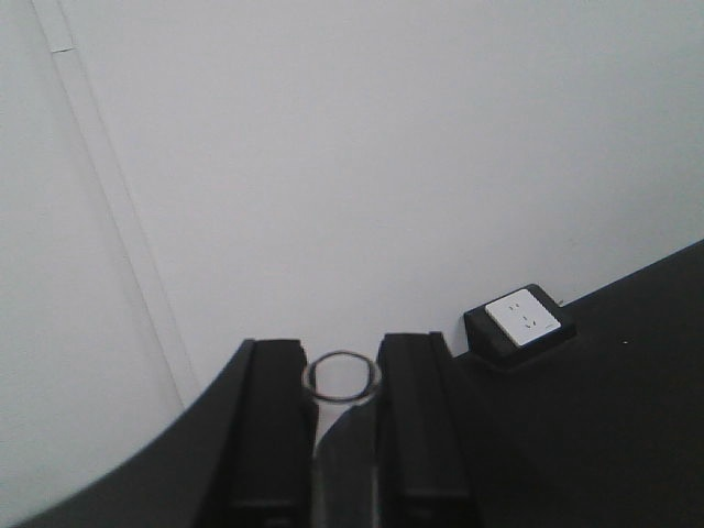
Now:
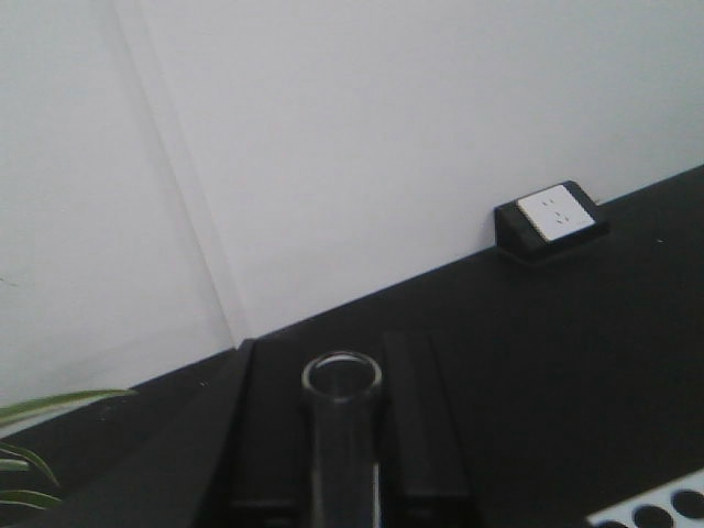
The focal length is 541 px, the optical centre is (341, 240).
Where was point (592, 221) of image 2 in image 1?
[558, 324]
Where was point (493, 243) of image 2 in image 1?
[466, 349]
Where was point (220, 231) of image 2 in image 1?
[190, 353]
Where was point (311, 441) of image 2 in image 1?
on the gripper
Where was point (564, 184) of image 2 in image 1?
[528, 287]
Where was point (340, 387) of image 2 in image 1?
moved
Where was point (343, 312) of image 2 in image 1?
hidden
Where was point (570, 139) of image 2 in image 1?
[528, 245]
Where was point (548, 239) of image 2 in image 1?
[518, 344]
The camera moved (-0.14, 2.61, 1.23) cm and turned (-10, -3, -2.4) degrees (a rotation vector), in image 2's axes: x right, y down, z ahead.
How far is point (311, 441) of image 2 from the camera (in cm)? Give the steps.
In image 1: it moves with the camera, so can't triangulate
Depth by eye ≈ 9.6 cm
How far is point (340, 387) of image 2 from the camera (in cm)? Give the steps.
In image 1: it moved, so can't triangulate
Depth by eye ≈ 11.4 cm
